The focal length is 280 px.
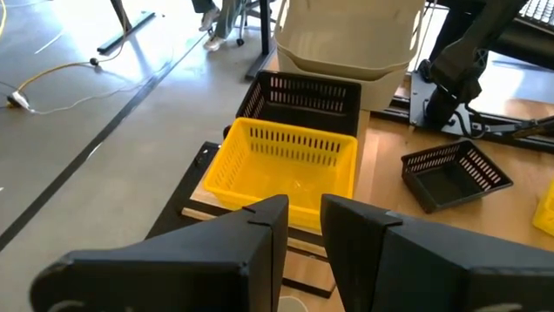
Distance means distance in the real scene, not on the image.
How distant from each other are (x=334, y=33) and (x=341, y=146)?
23.4 centimetres

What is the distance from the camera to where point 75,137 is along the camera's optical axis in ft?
6.606

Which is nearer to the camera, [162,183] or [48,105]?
[162,183]

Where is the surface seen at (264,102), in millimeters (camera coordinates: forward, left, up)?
(466, 21, 88)

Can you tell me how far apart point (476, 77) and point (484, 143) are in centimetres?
17.2

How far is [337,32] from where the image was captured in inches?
18.89

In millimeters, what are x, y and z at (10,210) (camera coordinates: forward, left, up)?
(1599, 1516, -310)

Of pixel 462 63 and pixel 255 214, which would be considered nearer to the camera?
pixel 255 214

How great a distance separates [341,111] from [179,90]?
220.2 cm

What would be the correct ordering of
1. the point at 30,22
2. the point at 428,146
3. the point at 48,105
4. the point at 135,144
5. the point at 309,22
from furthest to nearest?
the point at 30,22
the point at 48,105
the point at 135,144
the point at 428,146
the point at 309,22

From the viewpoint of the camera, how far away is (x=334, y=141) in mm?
353

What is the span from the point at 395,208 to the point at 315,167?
23.7cm

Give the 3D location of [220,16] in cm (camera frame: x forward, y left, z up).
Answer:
(281.5, 56.0, 139.4)

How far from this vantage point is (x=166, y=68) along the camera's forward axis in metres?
2.635

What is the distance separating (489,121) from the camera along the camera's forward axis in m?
0.659

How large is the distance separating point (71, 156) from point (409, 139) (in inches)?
82.33

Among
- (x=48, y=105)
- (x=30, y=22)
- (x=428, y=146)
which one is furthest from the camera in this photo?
(x=30, y=22)

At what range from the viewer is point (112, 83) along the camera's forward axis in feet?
8.129

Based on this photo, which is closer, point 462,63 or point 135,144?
point 462,63

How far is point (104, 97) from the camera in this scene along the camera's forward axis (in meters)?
2.339

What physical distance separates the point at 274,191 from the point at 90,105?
2.465 meters

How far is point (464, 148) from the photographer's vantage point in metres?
0.573

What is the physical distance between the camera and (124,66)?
8.754 ft
